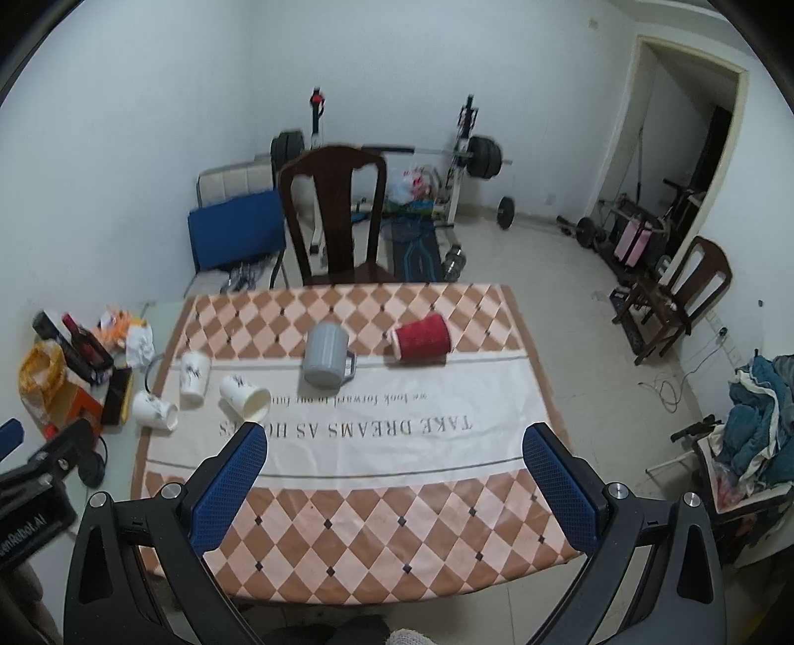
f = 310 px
Input: Need to know how long the red ribbed paper cup is before moving on.
Output: 120mm
Input: How wide is the red ribbed paper cup, so I know how far to open the claw?
Output: 81mm
Input: Tell me the distance between the grey mug seen at (326,361) and the red ribbed paper cup seen at (423,336).
Output: 200mm
Input: Which object lies further away from the lens, the dark wooden chair or the checkered tablecloth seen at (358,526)?
Output: The dark wooden chair
